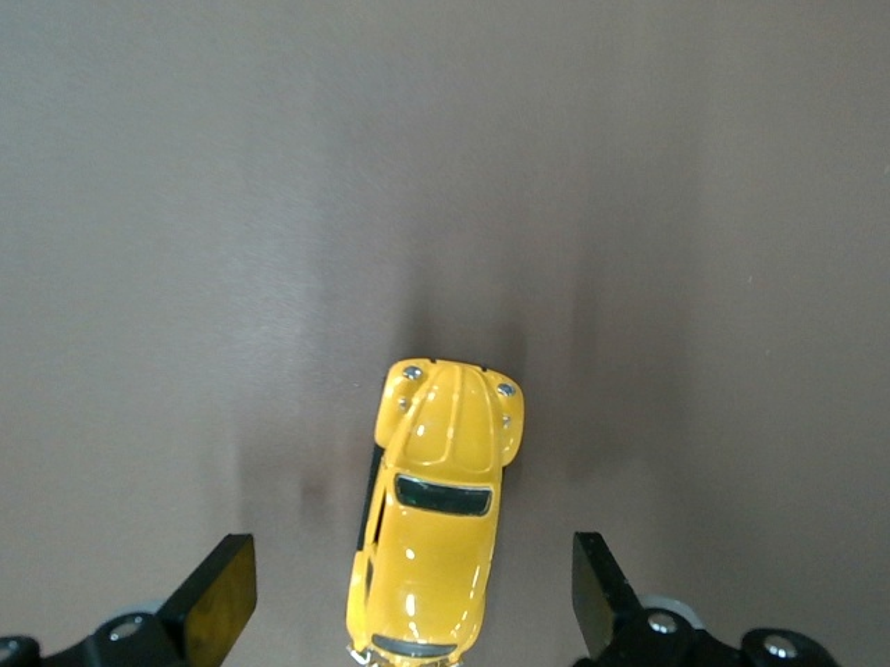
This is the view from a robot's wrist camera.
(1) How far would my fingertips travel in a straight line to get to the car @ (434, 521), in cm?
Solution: 1.2 centimetres
